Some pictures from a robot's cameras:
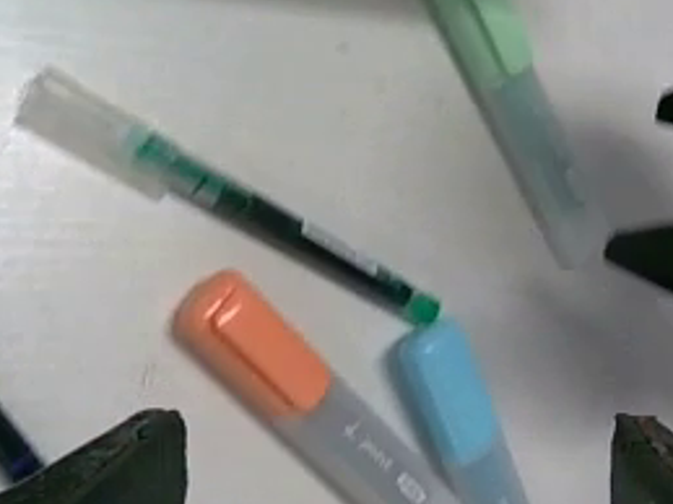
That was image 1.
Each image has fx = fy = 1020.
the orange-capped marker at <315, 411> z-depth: 29.7 cm
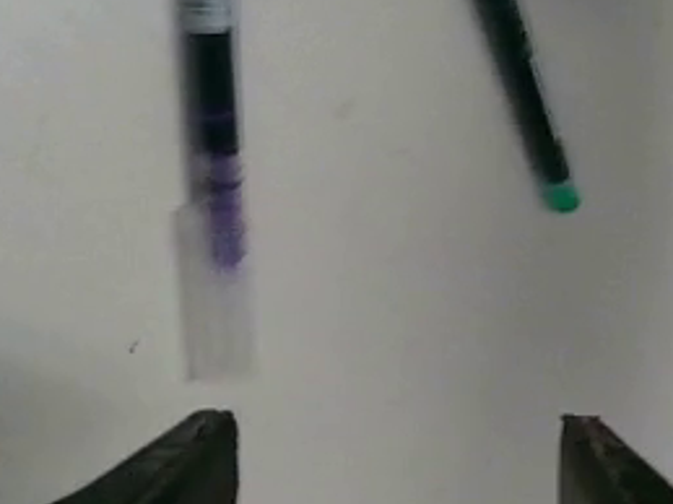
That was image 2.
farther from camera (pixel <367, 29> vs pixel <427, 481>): pixel <427, 481>
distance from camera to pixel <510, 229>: 31.6 cm
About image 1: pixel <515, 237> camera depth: 36.6 cm
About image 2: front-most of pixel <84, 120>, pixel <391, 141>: pixel <84, 120>
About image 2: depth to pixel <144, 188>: 22.7 cm
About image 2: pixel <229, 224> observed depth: 23.7 cm
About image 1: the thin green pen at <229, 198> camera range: 29.6 cm
